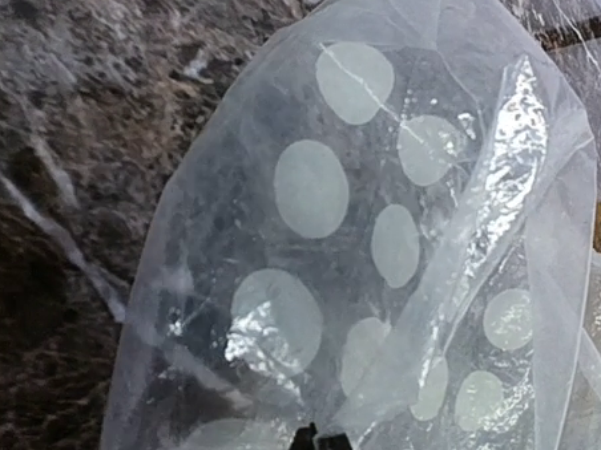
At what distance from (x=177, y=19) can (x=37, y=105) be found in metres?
0.04

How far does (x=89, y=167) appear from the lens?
9.3 cm

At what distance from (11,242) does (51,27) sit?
49 mm

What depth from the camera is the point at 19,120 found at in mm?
83

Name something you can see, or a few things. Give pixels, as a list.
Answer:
- clear polka-dot zip-top bag (402, 242)

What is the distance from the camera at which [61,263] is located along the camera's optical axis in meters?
0.09

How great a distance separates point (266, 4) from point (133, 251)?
8.3 centimetres

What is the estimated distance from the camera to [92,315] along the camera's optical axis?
0.302ft

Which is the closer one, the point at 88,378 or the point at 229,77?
the point at 88,378

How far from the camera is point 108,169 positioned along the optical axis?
9.6 centimetres

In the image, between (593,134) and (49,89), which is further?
(593,134)

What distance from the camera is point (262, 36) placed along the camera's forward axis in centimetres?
12.6

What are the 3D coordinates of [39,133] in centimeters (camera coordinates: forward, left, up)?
(8.6, 5.6, 1.9)

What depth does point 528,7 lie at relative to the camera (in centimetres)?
28.7

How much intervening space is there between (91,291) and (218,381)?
0.04m

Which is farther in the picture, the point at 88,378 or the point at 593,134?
the point at 593,134

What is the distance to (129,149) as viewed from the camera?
0.327ft

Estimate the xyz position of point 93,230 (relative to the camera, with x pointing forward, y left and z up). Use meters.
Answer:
(0.093, 0.045, -0.002)
